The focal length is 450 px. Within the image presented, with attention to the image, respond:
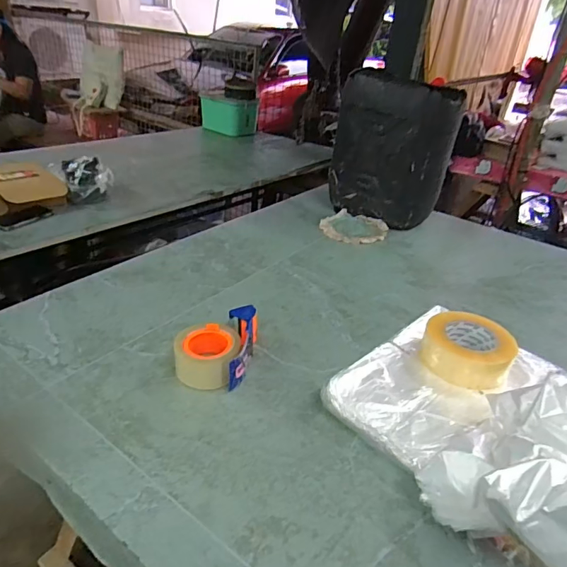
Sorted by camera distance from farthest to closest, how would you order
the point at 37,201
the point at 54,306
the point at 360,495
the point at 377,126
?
the point at 37,201, the point at 377,126, the point at 54,306, the point at 360,495

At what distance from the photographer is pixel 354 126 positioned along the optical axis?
1200 mm

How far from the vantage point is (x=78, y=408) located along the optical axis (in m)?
0.62

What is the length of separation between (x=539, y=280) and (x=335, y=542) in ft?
2.59

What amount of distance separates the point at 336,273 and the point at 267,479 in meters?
0.53

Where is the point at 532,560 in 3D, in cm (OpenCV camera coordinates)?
(25.4, 28.3, 45.9)

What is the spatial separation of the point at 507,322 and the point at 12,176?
160.2cm

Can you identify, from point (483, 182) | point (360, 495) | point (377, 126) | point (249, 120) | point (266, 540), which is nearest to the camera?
point (266, 540)

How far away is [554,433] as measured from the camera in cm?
47.8

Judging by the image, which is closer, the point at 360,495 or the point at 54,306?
the point at 360,495

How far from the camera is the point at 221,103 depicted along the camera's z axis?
2.73 m

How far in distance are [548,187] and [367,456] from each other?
1.89 meters

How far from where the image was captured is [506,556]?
479 millimetres

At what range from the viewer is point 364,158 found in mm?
1207

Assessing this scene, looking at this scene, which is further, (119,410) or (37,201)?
(37,201)

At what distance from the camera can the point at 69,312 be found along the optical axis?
0.81 metres

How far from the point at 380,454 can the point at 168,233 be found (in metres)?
1.86

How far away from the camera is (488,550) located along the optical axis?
48.7 centimetres

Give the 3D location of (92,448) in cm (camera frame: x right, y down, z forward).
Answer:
(-23.9, 20.7, 56.3)

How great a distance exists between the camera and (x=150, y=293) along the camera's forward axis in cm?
87.9

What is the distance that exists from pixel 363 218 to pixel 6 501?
1.40m

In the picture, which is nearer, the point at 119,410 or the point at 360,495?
the point at 360,495

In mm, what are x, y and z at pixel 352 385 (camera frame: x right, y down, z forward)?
(99, 147, 643)
